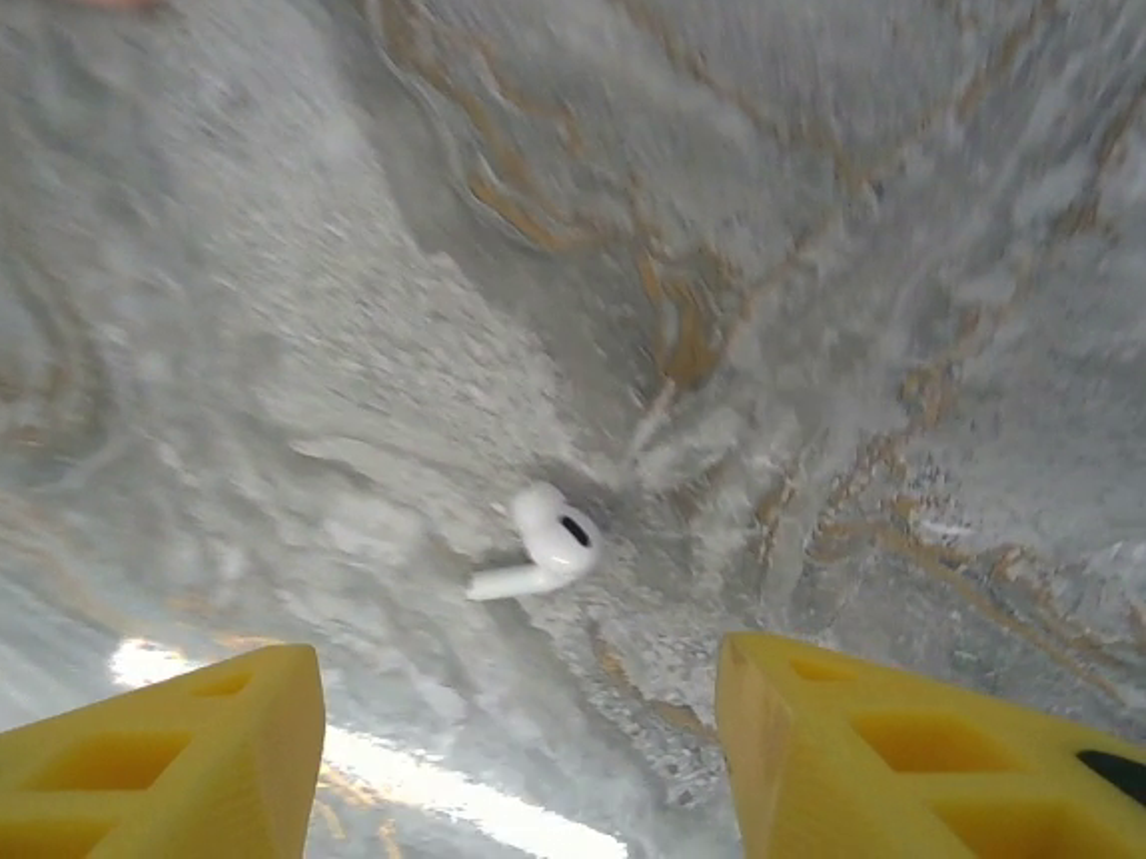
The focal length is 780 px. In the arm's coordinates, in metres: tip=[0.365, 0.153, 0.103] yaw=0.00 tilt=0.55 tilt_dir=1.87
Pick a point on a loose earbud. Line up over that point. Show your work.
Loose earbud: at (550, 544)
Spot straight below the gripper: (578, 574)
Offset right in the image ≈ -0.006 m
Offset up in the image ≈ 0.006 m
Image right, in the arm's axes = (cos(yaw), sin(yaw)) = (cos(0.00), sin(0.00)) = (1.000, 0.000)
Image up, in the arm's axes = (-sin(yaw), cos(yaw)) = (0.000, 1.000)
Move = offset right × image right + offset up × image up = -0.006 × (1.000, 0.000) + 0.006 × (0.000, 1.000) = (-0.006, 0.006) m
New position = tip + move = (0.365, 0.153) + (-0.006, 0.006) = (0.359, 0.159) m
Distance to move = √((-0.006)² + 0.006²) = 0.008 m
Lined up before moving (within 0.02 m)? 0.008 < 0.02, so yes
